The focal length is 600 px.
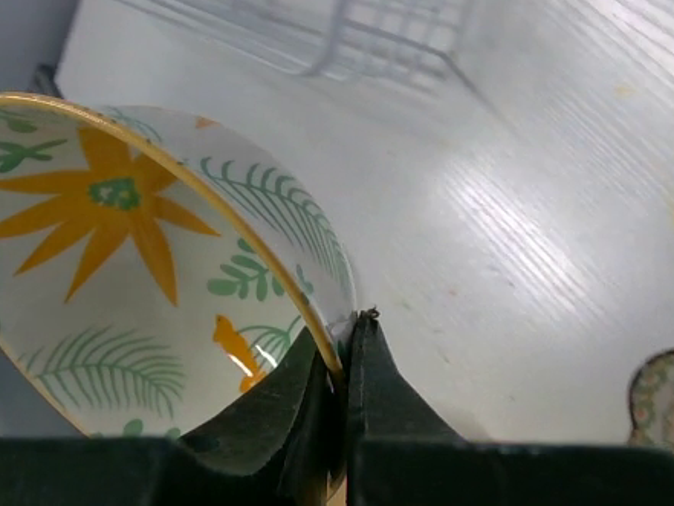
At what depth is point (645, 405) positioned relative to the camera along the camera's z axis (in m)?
0.269

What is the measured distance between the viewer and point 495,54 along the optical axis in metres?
0.353

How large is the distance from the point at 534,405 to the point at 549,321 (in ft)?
0.165

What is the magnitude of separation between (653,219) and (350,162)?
0.690 feet

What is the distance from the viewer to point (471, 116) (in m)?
0.365

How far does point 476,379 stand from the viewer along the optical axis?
0.367 metres

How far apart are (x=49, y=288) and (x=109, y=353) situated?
27mm

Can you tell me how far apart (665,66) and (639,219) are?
7.6 centimetres

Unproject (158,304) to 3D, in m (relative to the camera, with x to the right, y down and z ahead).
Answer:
(-0.057, 0.017, 0.195)

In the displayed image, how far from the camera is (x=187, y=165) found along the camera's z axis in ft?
0.375

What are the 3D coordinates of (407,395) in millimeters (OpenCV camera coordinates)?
(11, 22, 93)

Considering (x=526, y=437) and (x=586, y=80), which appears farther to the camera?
(x=526, y=437)

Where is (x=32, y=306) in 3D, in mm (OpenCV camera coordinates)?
(-89, 16, 180)

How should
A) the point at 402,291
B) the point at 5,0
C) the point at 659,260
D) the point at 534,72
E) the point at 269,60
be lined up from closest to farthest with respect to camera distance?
the point at 659,260 → the point at 534,72 → the point at 402,291 → the point at 269,60 → the point at 5,0

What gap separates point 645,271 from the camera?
0.973ft

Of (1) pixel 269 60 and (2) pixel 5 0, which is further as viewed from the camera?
(2) pixel 5 0

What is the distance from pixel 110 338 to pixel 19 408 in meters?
0.843

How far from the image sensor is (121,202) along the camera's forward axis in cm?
17.4

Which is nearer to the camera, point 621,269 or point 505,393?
point 621,269

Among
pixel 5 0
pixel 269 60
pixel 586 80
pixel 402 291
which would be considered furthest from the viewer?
pixel 5 0

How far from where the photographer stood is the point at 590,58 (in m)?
0.314

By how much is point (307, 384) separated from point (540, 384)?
273mm

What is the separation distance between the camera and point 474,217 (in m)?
0.365
